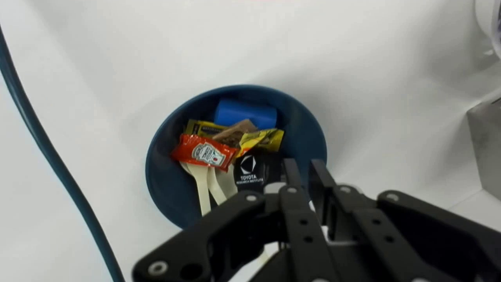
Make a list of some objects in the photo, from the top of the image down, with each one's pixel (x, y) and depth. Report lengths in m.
blue cylinder: [228, 112]; 0.279 m
yellow mustard packet: [206, 129]; 0.297 m
brown sugar packet: [231, 136]; 0.292 m
yellow mustard packet: [270, 140]; 0.317 m
red ketchup packet: [195, 149]; 0.286 m
black Toyota packet: [257, 168]; 0.295 m
beige plastic spoon: [199, 173]; 0.306 m
beige plastic spoon: [226, 181]; 0.316 m
beige plastic spoon: [215, 188]; 0.309 m
dark blue bowl: [173, 191]; 0.295 m

